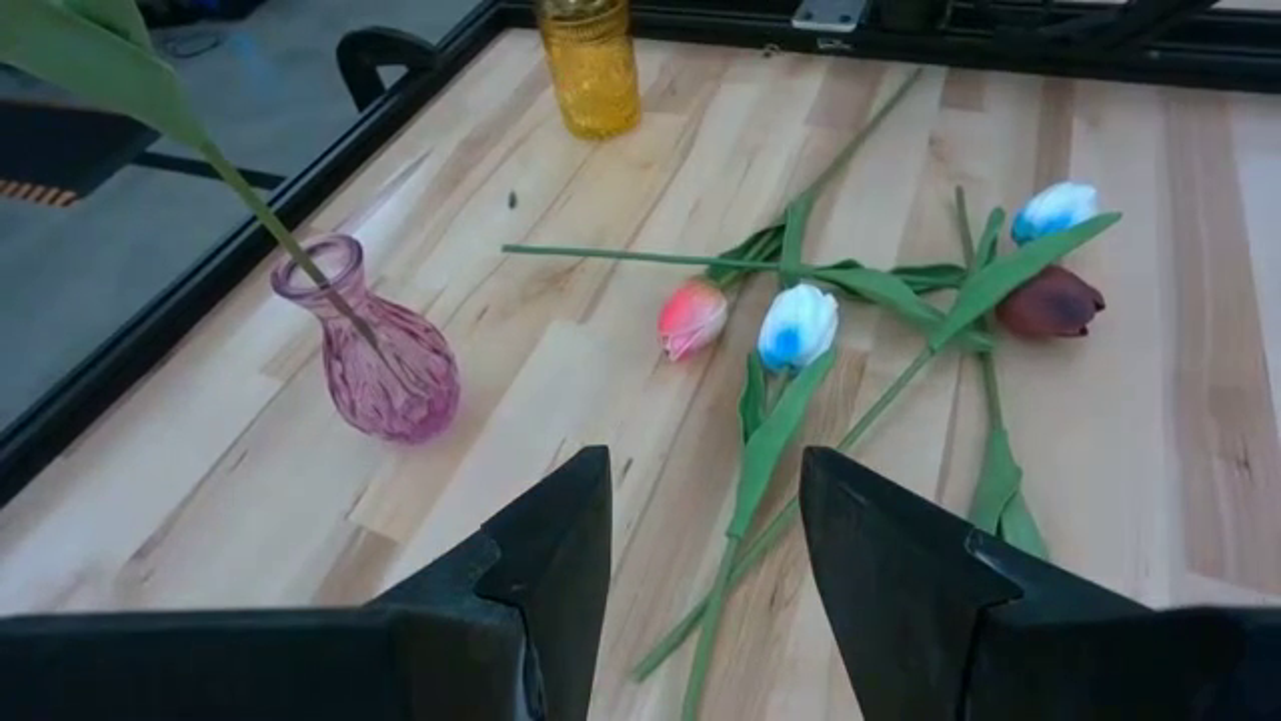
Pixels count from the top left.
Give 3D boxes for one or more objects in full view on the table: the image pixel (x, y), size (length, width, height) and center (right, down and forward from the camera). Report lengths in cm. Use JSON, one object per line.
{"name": "pink glass vase", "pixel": [403, 389], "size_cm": [4.8, 4.6, 11.0], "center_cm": [-11.8, 0.3, 30.3]}
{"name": "dark red artificial tulip", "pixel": [1055, 301], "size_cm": [3.4, 3.3, 3.4], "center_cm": [20.2, -2.1, 31.9]}
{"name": "pink artificial tulip", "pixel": [695, 313], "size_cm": [4.0, 2.4, 3.3], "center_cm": [2.8, -1.7, 34.4]}

